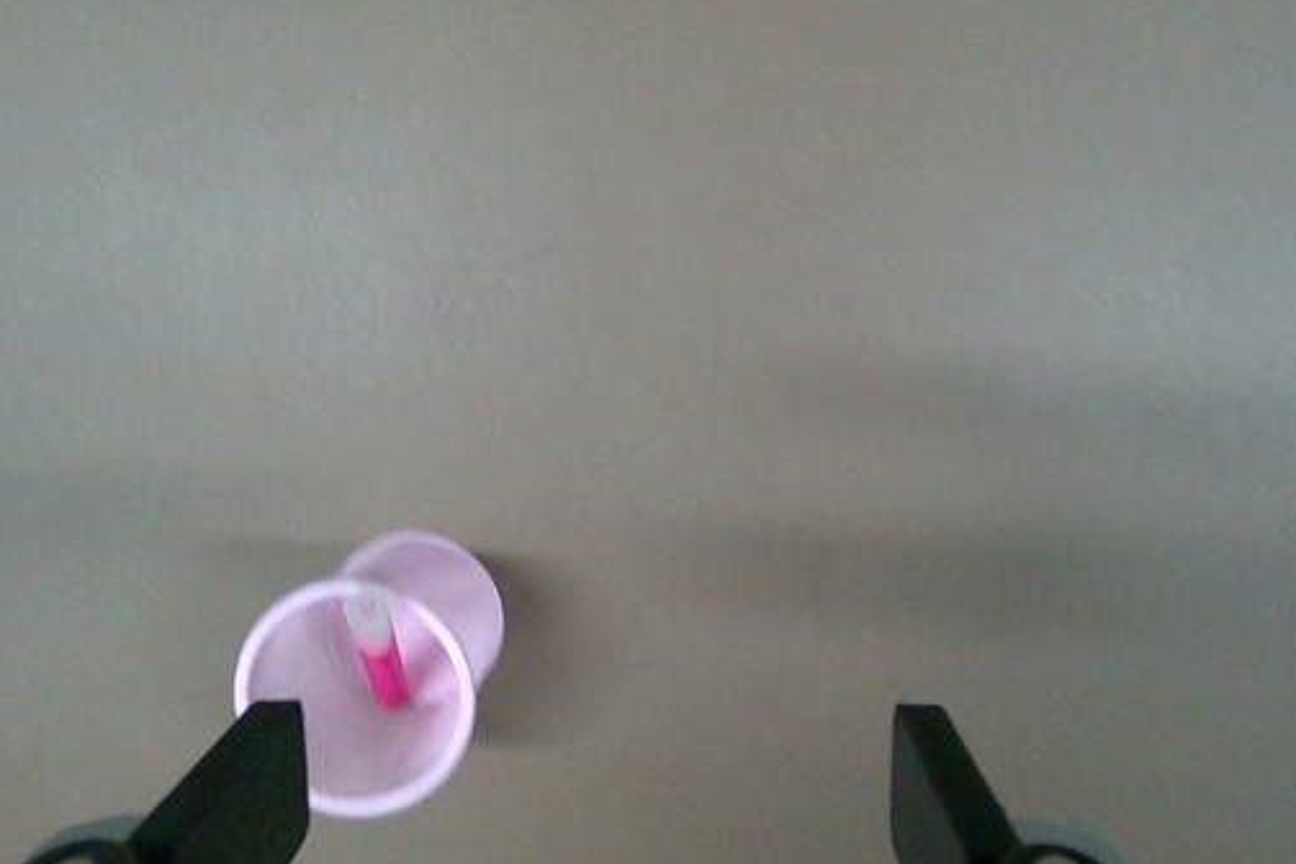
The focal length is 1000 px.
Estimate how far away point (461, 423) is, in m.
0.467
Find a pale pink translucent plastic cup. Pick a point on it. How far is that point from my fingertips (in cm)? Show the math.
Where the fingertips would meet: at (601, 763), depth ≈ 16.4 cm
Pale pink translucent plastic cup: at (361, 693), depth ≈ 45.7 cm
Forward = object depth - fingertip depth = 45.7 - 16.4 = 29.3 cm
Right of the fingertips ≈ -12.9 cm
Down from the fingertips ≈ 7.9 cm
Distance = √(forward² + right² + down²) = √(29.3² + (-12.9)² + 7.9²) = 33.0 cm
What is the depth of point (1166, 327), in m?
0.466
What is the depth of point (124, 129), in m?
0.456
